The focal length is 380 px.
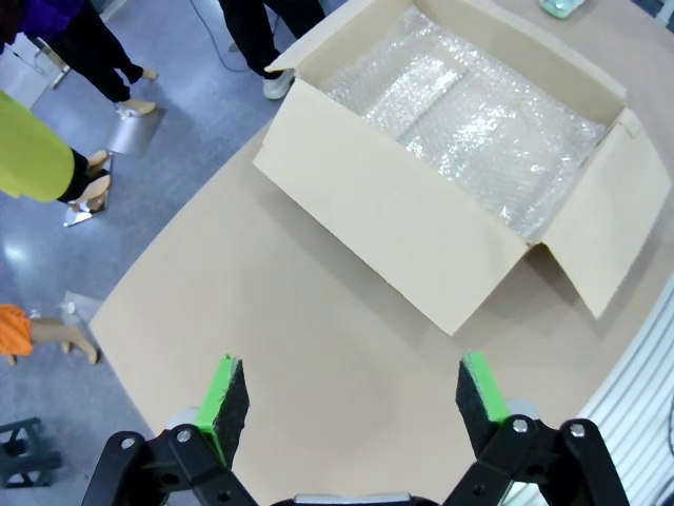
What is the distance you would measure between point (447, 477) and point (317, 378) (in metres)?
0.202

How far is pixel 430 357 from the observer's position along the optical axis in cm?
43.4

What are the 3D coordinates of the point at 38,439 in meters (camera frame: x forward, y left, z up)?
(1.447, 1.626, -0.981)

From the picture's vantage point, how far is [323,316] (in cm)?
46.9

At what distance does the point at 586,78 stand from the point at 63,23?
1717 millimetres

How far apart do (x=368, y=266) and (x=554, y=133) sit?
32.8cm

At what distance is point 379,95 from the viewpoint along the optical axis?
0.523 meters

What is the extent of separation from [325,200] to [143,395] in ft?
1.262

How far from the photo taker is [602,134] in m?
0.410

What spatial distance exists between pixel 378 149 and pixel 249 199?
21.0 centimetres

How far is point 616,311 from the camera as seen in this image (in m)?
0.398

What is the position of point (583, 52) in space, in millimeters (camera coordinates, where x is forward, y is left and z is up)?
(490, -426, 356)

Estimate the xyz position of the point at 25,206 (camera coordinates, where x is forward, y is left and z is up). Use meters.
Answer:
(1.896, 2.042, 0.347)

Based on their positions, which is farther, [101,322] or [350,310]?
[101,322]

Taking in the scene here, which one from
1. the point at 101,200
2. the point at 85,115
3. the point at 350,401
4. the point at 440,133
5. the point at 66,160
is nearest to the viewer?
the point at 350,401

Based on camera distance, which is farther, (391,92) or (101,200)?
(101,200)

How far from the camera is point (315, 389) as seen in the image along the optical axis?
0.450 metres

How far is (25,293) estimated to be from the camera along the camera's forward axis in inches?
67.85

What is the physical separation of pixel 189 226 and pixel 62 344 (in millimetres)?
1525

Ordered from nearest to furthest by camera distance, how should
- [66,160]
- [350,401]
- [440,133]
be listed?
[350,401]
[440,133]
[66,160]

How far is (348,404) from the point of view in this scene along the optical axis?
0.439 meters

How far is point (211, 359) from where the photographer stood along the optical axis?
48.2cm

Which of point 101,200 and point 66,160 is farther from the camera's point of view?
point 101,200
